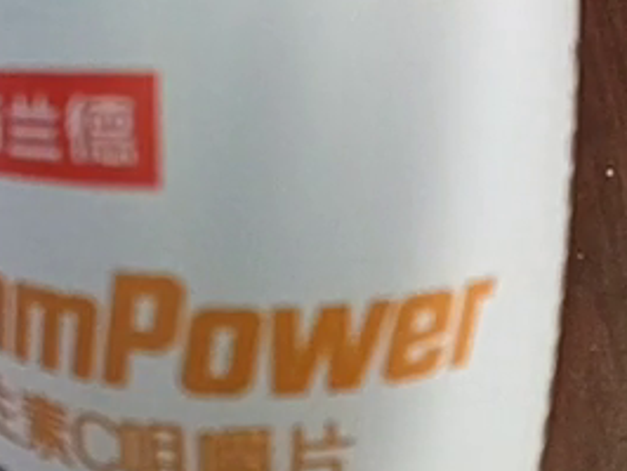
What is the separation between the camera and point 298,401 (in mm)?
46

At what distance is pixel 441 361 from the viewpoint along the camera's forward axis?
0.047 m

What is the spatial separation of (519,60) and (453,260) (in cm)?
1.3

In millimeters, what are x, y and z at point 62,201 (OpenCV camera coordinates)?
(-14, -2, 44)

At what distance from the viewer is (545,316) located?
0.179ft

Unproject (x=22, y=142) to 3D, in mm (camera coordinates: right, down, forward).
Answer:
(-17, -5, 44)

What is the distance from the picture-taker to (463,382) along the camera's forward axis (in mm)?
49

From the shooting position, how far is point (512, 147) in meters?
0.047

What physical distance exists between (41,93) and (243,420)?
0.88 inches

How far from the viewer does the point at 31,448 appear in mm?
51

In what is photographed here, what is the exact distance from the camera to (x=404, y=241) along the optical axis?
0.044m

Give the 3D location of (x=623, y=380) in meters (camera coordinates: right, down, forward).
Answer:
(0.134, 0.065, 0.326)

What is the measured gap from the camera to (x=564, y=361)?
0.338 m

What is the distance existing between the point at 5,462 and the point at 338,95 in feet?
0.120

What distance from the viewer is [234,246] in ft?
0.141

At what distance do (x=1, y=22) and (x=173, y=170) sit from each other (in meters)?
0.014
